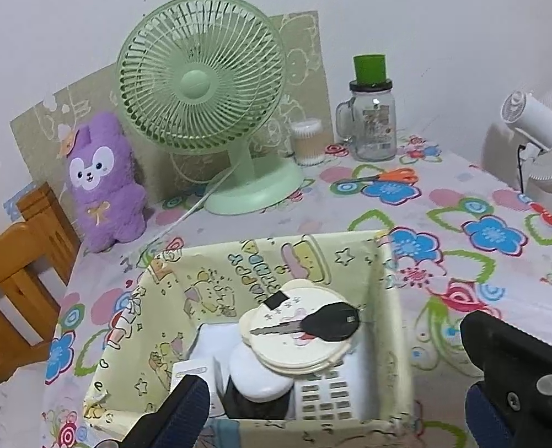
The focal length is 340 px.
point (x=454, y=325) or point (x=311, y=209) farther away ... point (x=311, y=209)
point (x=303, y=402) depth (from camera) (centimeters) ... 21
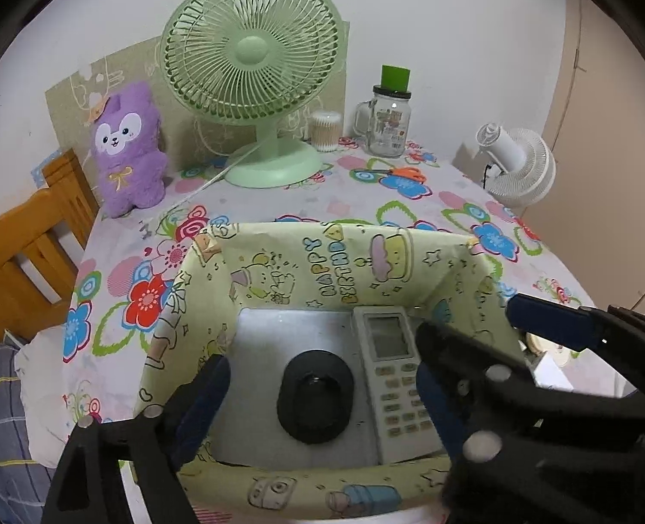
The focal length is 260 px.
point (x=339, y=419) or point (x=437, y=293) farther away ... point (x=437, y=293)
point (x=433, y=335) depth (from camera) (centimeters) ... 9
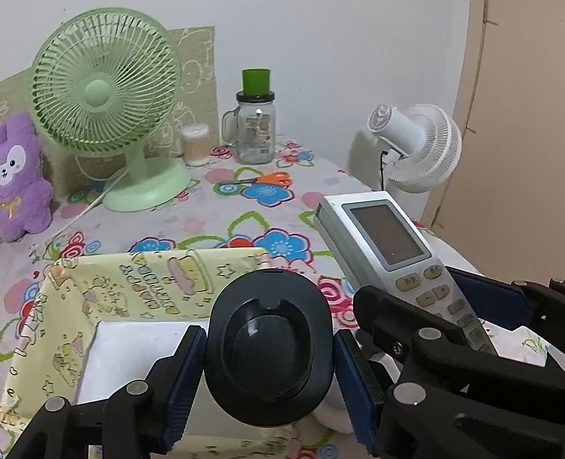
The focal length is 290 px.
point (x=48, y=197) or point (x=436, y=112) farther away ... point (x=436, y=112)
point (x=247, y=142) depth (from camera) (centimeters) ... 54
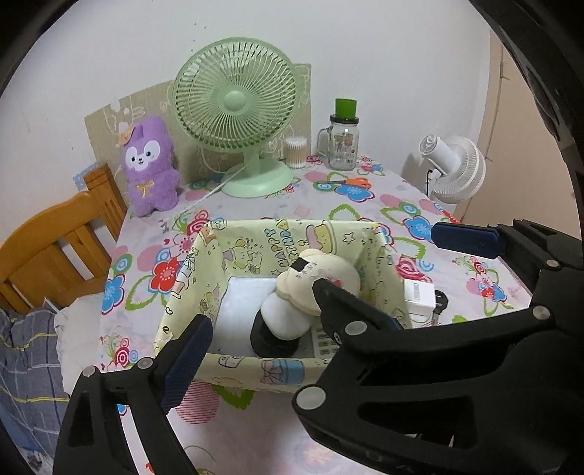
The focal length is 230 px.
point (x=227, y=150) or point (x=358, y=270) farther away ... point (x=227, y=150)
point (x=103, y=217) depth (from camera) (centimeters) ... 42
